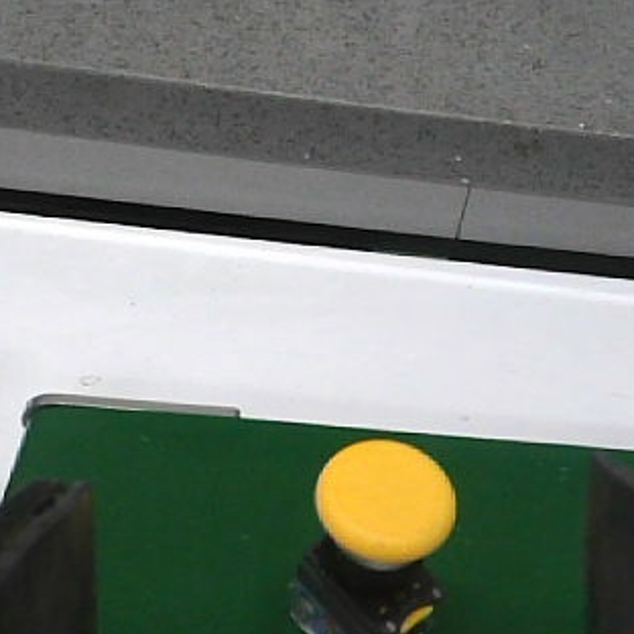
Could a parallel gripper set to 0.016 m close around the yellow button located at (387, 500)? (Y/N) -> N
From where this photo was taken, how far away is the yellow button located at (387, 500)? -> 0.267 m
